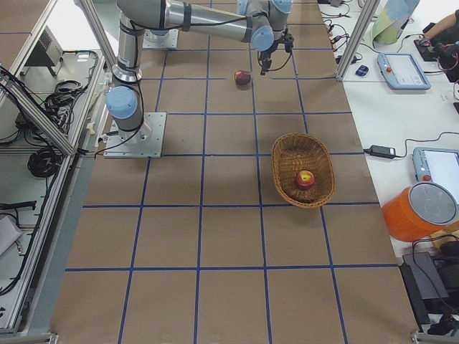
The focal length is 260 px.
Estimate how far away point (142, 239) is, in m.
1.000
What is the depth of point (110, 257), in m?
0.963
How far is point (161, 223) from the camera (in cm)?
103.0
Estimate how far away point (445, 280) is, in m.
0.903
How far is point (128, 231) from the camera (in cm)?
101.1
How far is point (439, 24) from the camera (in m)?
1.875
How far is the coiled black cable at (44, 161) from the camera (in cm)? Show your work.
Opposite edges: (34, 173), (53, 149)
True span ≈ 20.8 cm
Span in pixels = √((53 - 34)² + (173 - 149)²) = 31 px
Depth = focal length · true span / span in pixels = 260 · 20.8 / 31 = 174.5 cm
